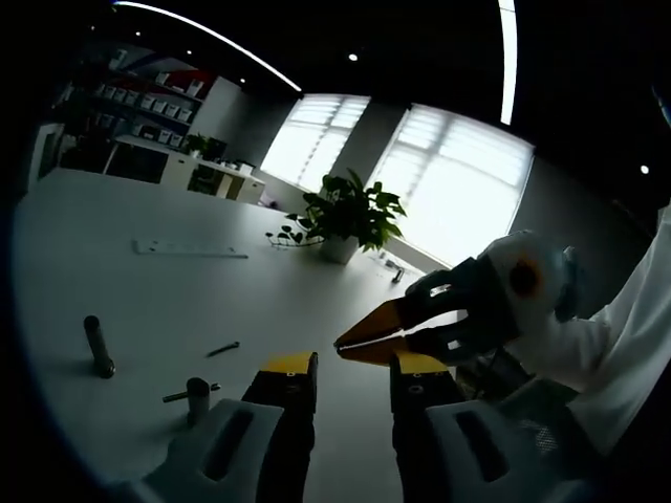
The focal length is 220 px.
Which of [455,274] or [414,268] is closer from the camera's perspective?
[455,274]

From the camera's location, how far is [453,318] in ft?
3.037

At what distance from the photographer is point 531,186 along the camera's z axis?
1.778 m

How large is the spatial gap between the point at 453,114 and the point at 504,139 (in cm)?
75.3

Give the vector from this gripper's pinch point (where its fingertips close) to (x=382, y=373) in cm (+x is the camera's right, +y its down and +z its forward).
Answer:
(5.1, 14.7, 23.4)

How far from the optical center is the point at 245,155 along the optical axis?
167.21 inches

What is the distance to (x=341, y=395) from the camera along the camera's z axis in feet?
0.861

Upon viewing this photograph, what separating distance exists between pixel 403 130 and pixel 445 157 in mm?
714

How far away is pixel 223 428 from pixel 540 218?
2.715m

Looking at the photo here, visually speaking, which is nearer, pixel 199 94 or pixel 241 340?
pixel 241 340

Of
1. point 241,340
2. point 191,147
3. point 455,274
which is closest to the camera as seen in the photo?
point 455,274

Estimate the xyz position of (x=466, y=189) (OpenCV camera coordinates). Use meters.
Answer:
(1.299, -0.761, 2.191)

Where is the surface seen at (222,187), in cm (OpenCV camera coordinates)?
(-206.5, -112.3, 303.9)

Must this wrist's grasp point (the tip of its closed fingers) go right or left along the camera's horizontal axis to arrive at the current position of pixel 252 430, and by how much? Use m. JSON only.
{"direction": "left", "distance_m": 0.033}

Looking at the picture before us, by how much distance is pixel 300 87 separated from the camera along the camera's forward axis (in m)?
3.225

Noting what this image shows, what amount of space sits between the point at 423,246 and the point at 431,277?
236.2 centimetres

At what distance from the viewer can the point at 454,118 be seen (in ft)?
7.362

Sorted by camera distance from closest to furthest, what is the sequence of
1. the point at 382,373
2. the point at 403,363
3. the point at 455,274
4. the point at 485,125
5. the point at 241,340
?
the point at 403,363
the point at 455,274
the point at 241,340
the point at 382,373
the point at 485,125

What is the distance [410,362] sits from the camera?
0.095 m

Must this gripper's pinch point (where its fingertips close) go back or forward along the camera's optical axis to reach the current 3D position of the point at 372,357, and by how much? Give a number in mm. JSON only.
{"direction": "forward", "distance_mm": 20}

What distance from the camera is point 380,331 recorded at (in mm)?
143

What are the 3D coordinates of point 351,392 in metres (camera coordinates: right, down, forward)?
(0.001, 0.195, 0.277)

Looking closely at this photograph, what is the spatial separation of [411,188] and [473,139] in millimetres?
1041

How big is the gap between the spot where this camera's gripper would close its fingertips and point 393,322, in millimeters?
42

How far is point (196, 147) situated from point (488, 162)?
3.776 metres

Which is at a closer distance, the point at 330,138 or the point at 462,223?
the point at 462,223

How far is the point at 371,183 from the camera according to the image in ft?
9.025
